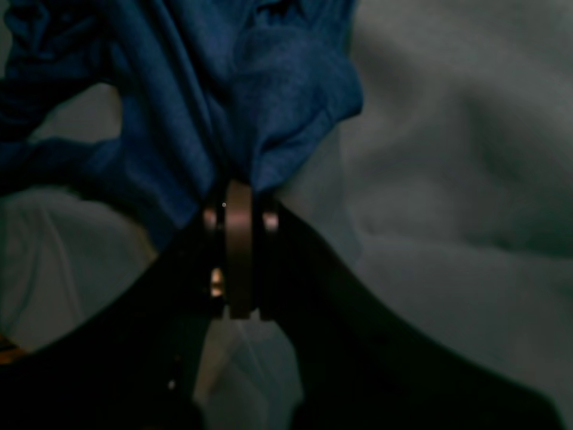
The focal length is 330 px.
[INFO] deeper of the point at 572,369 and the point at 375,116: the point at 375,116
[INFO] the point at 558,393 camera distance: 14.3 centimetres
[INFO] viewer distance to the point at 24,190: 30.4 centimetres
[INFO] viewer distance to the point at 459,155: 16.8 centimetres
[INFO] lens-to-point at 483,143 distance: 16.5 centimetres
[INFO] distance from camera to the point at 248,324: 19.7 centimetres
